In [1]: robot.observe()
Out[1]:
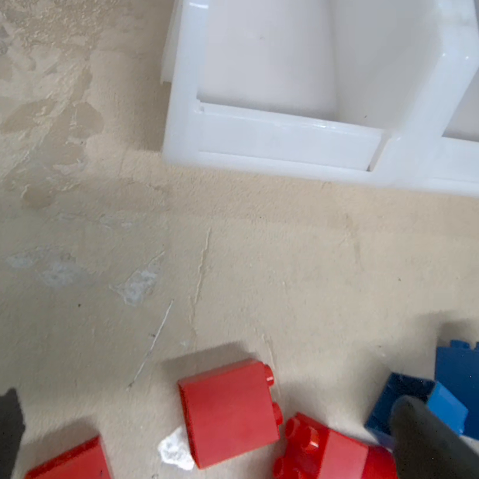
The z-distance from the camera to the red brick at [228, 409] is 172 mm.
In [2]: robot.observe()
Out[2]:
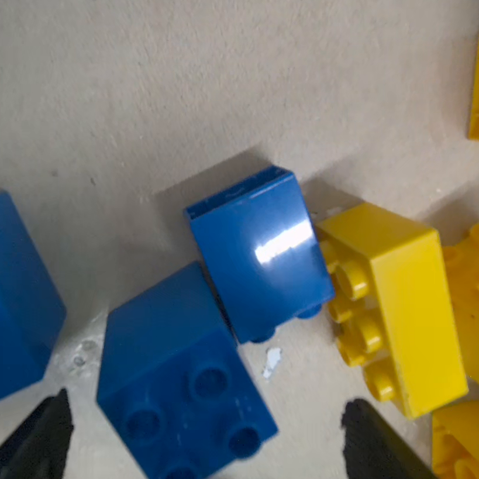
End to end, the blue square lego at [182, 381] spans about 47 mm.
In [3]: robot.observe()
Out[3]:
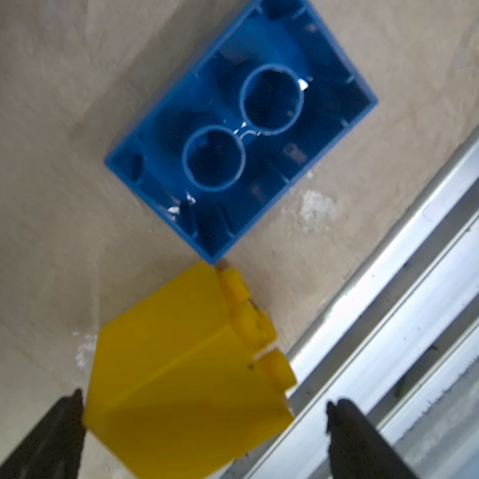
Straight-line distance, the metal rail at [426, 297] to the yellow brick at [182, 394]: 82 mm.
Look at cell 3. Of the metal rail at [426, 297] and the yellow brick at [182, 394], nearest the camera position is the yellow brick.
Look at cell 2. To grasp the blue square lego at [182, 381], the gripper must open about 31 mm.
